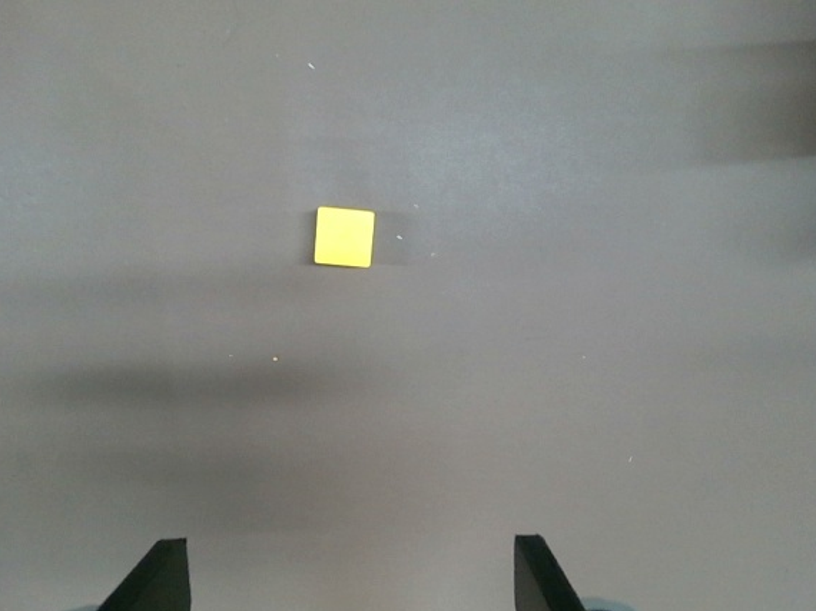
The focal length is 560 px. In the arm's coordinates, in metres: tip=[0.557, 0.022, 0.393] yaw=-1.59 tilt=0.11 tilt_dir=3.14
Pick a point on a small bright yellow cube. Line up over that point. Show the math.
Small bright yellow cube: at (342, 229)
Going straight down, the gripper lands at: (372, 318)
Gap right in the picture ≈ -0.024 m
Gap up in the picture ≈ 0.088 m
Picture right, in the arm's axes = (cos(yaw), sin(yaw)) = (cos(-1.59), sin(-1.59)) = (-0.019, -1.000)
Picture up, in the arm's axes = (-sin(yaw), cos(yaw)) = (1.000, -0.019)
Move = gap right · picture right + gap up · picture up = -0.024 · (-0.019, -1.000) + 0.088 · (1.000, -0.019) = (0.088, 0.022) m
New position = tip + move = (0.557, 0.022) + (0.088, 0.022) = (0.645, 0.044) m
Length of the move = √(0.088² + 0.022²) = 0.091 m
Lined up to begin with (within 0.02 m)? 0.091 ≥ 0.02, so no
